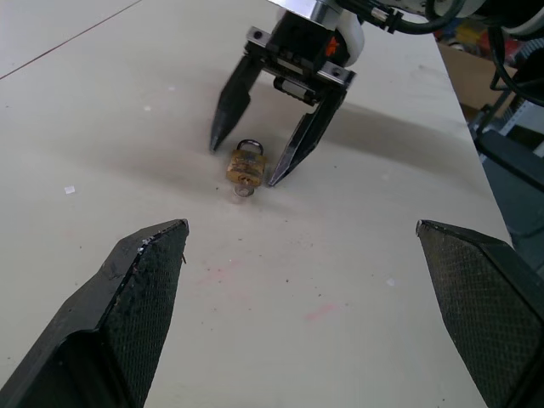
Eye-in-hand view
What's the depth of the surface at x=428, y=245 in this frame in centimetres? No need to be exact.
10 cm
If I'm looking through this camera, how far away is the surface at x=478, y=357 in centimetres? No need to be exact.
7 cm
Do you think the surface at x=70, y=212 or the surface at x=460, y=187 is closer to the camera?
the surface at x=70, y=212
Is distance camera to the surface at x=295, y=337 smaller than 37 cm? Reply YES or NO.
YES
Which one's nearer, the surface at x=327, y=184 or the surface at x=484, y=301?
the surface at x=484, y=301
